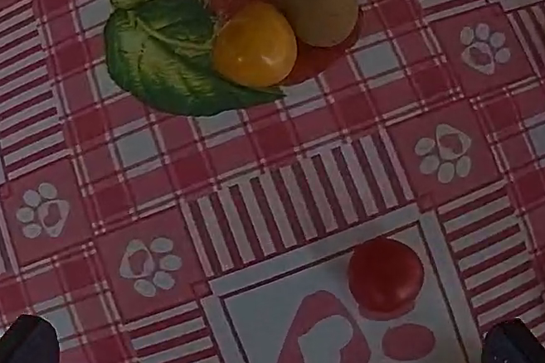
### Does the red cherry tomato at (x=384, y=267) fall inside the left half of the frame?
No.

### To set a cup at the far right of the pair in the image, next to which object should it go, the red cherry tomato at (x=384, y=267) or the yellow-orange tomato at (x=255, y=50)?
The red cherry tomato.

### If you pan a magnifier downward starting at the photo's top edge, which of the yellow-orange tomato at (x=255, y=50) or the red cherry tomato at (x=384, y=267) does it pass over first?
The yellow-orange tomato.

